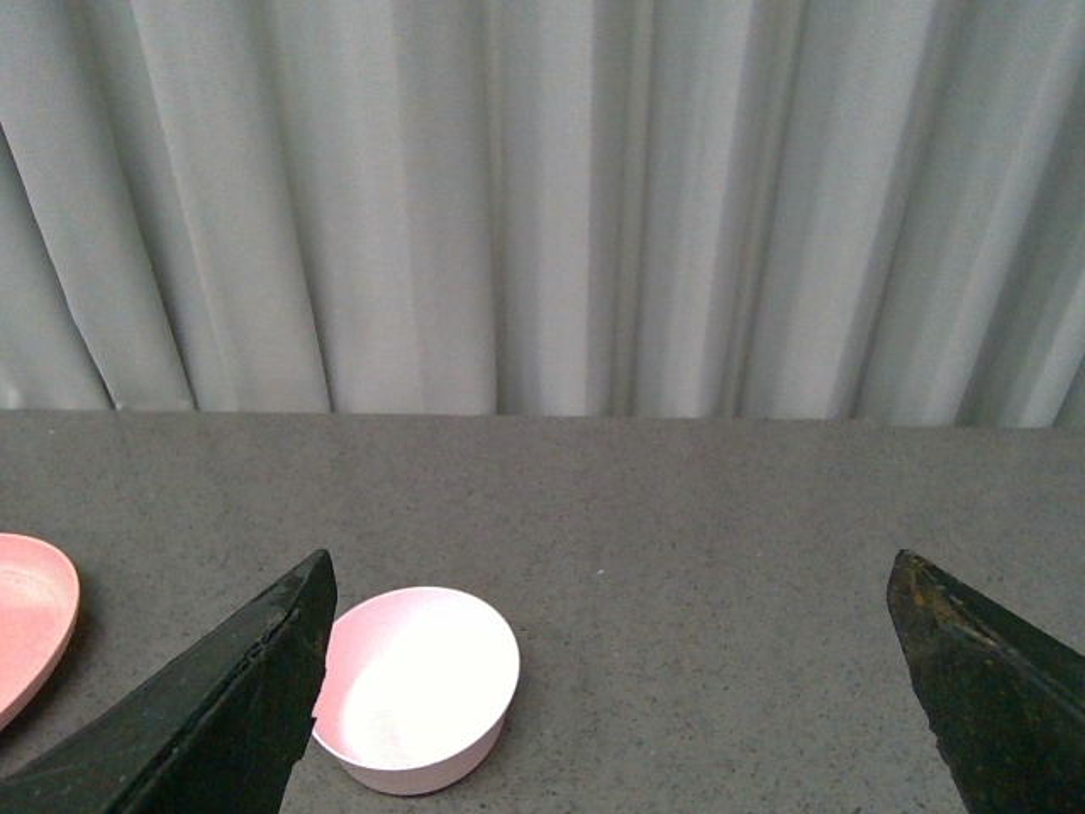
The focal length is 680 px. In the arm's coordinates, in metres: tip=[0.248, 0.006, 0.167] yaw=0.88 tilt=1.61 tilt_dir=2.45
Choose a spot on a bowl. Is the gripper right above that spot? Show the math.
Bowl: pixel (424, 660)
Going straight down, the gripper lands: below the picture
Error right in the picture ≈ -0.090 m
Error up in the picture ≈ 0.234 m
Picture right, in the arm's axes = (cos(yaw), sin(yaw)) = (cos(0.88), sin(0.88)) = (0.637, 0.771)
Picture up, in the arm's axes = (-sin(yaw), cos(yaw)) = (-0.771, 0.637)
Move = error right · picture right + error up · picture up = -0.090 · (0.637, 0.771) + 0.234 · (-0.771, 0.637) = (-0.238, 0.080) m
Goal = tip + move = (0.248, 0.006) + (-0.238, 0.080) = (0.010, 0.086) m
Length of the move = √((-0.238)² + 0.080²) = 0.251 m
Lined up (within 0.02 m)? 0.251 ≥ 0.02, so no
